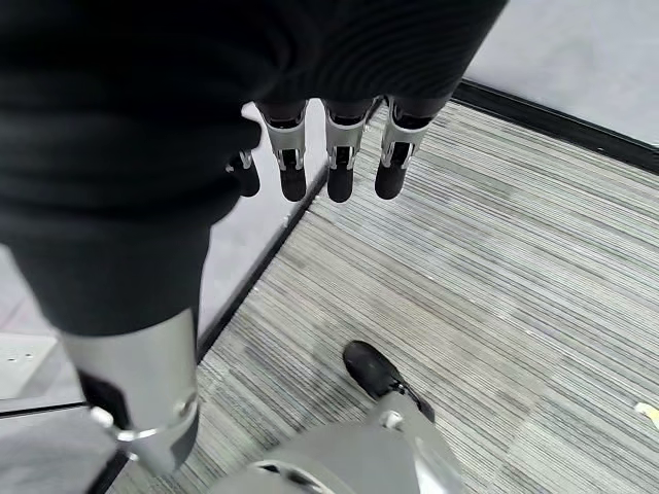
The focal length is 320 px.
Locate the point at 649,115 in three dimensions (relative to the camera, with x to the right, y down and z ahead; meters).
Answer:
(0.553, -0.242, 0.523)

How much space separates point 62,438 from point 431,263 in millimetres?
691

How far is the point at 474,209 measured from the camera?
0.664 metres

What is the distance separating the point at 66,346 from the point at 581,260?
2.452ft

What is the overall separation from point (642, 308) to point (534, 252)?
0.600ft

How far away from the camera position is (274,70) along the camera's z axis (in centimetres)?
6.1

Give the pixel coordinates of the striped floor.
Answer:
[494,308]

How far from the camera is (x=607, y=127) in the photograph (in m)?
0.583

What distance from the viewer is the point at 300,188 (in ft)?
0.599

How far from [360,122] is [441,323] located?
0.559 meters

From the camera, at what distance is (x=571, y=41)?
1.691ft

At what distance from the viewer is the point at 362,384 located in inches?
22.79

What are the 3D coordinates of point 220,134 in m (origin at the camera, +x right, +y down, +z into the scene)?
(-0.016, -0.023, 0.058)

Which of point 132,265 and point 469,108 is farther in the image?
point 469,108

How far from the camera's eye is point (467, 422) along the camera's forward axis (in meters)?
0.555

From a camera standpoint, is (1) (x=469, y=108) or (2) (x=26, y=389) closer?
(2) (x=26, y=389)

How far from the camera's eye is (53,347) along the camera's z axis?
1.301 ft

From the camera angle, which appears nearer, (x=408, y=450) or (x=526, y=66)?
(x=408, y=450)
